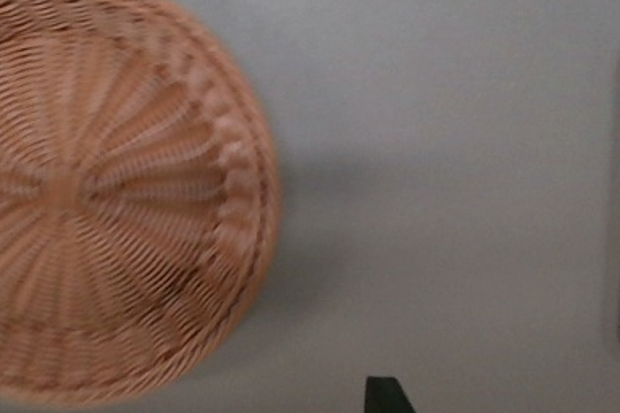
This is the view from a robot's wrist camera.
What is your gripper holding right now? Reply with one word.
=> Nothing
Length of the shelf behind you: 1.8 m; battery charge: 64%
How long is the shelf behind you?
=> 1.8 m
The basket at pixel 50,178 — how far ahead of the fingertips along the approach axis? (in centimetres) Digits only.
=> 28.6
how much to nudge the hand left or right for the basket at pixel 50,178
(in centimetres)
=> left by 11.5
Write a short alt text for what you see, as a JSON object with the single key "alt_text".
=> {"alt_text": "A round, reddish-brown wicker basket, partly cut off at the left, on a plain grey surface."}
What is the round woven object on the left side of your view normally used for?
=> Holding bread, fruit or small items
